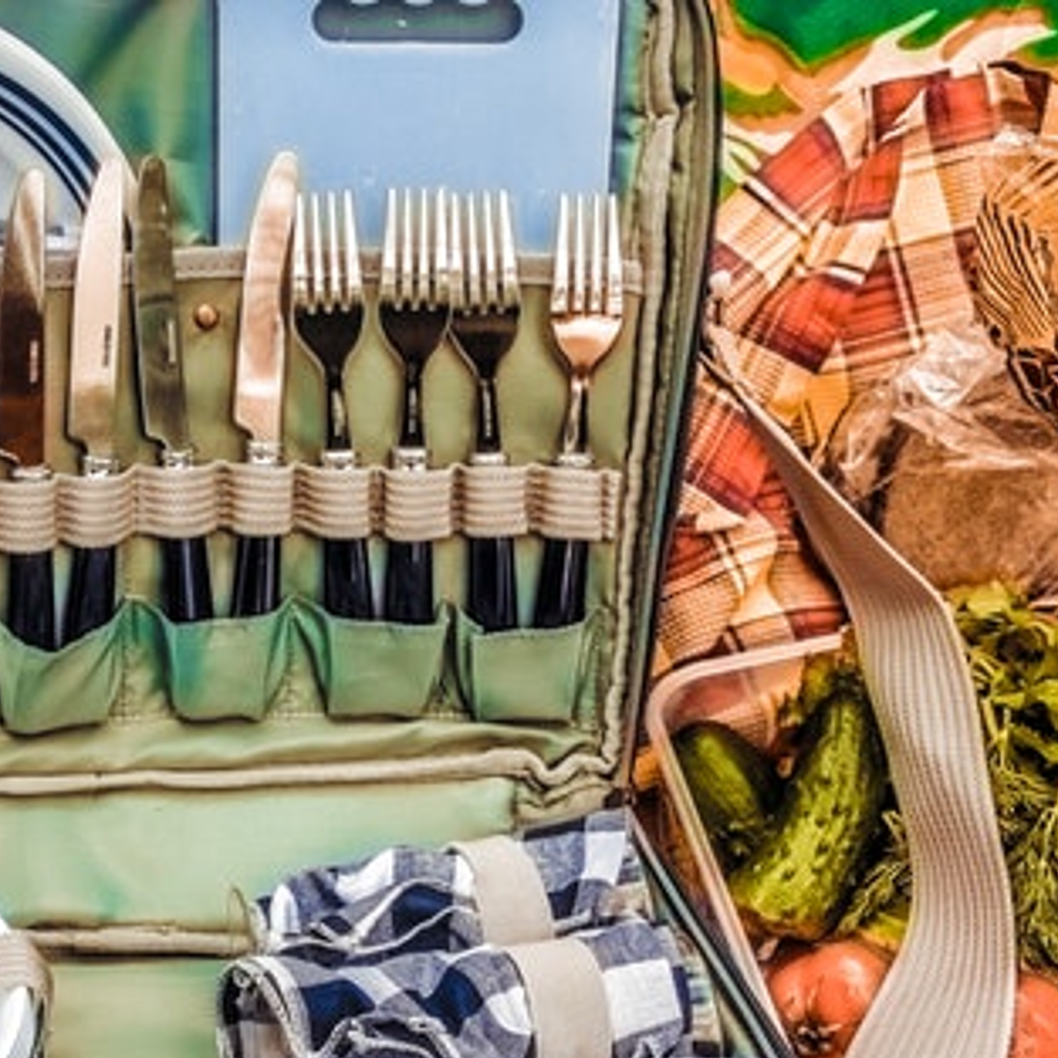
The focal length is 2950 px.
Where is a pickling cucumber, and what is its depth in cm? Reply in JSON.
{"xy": [819, 816], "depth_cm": 123.6}
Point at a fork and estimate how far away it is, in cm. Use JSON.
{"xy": [583, 356], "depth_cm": 114.9}
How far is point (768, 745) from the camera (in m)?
1.31
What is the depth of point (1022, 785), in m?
1.26
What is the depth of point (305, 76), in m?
1.17
